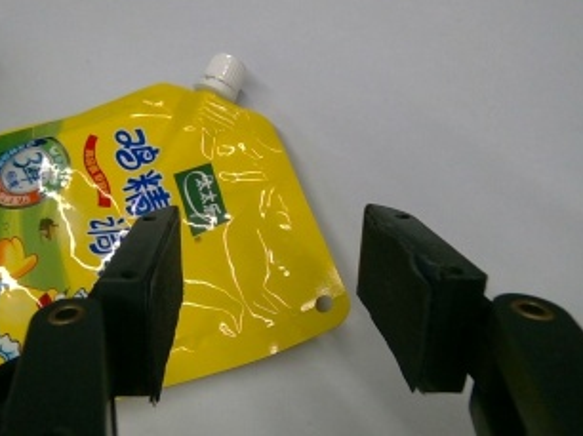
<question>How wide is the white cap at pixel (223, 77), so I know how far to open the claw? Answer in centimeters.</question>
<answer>1.9</answer>
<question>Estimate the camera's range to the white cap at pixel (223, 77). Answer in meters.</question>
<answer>0.203</answer>
